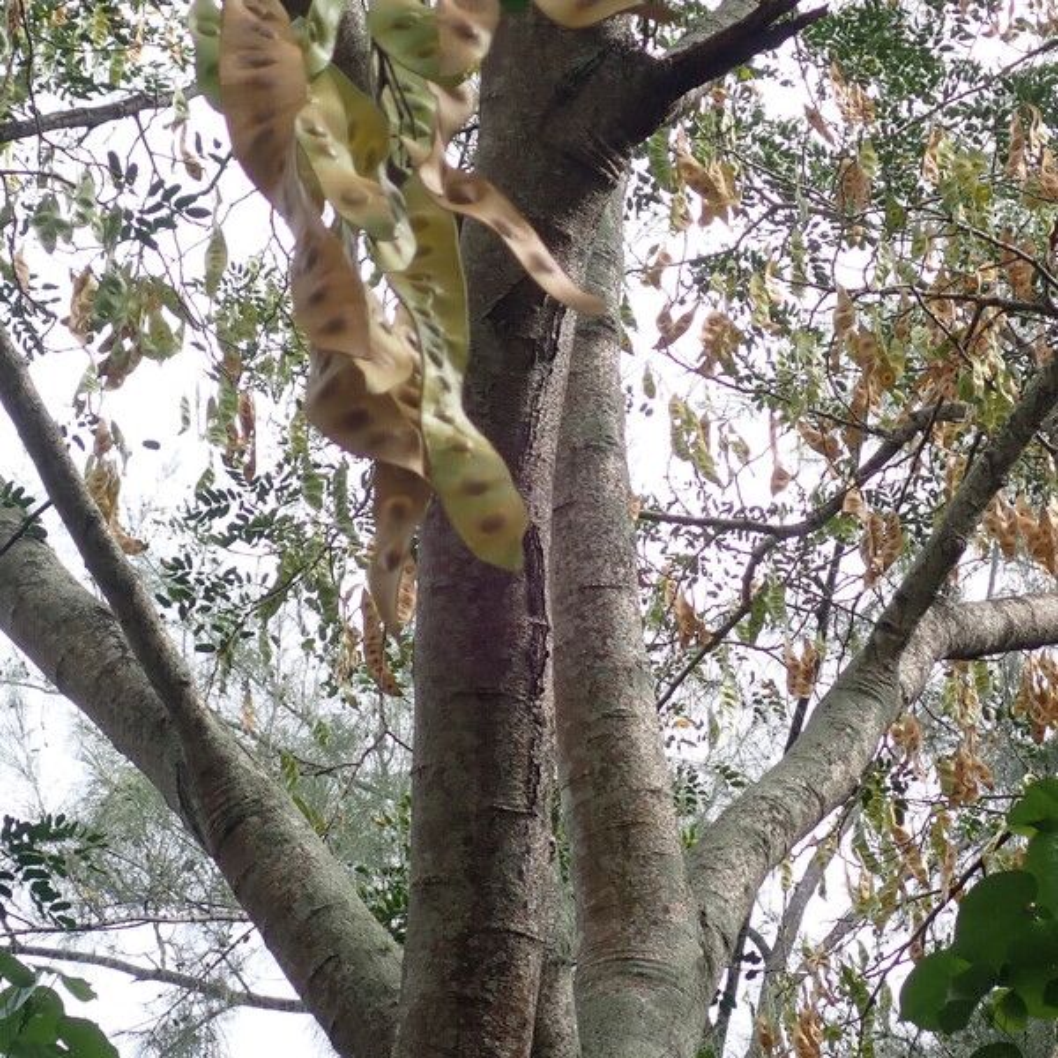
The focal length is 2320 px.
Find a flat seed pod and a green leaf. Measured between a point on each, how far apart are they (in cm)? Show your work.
Flat seed pod: pixel (443, 381), depth ≈ 99.1 cm
Green leaf: pixel (993, 916), depth ≈ 154.0 cm
Difference in the image plane ≈ 47.1 cm
Depth difference = 154.0 − 99.1 = 54.9 cm
Total distance = √(difference in the image plane² + depth difference²) = √(47.1² + 54.9²) = 72.3 cm
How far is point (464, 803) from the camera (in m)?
1.392
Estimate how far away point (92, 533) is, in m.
1.736
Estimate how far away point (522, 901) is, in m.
1.393
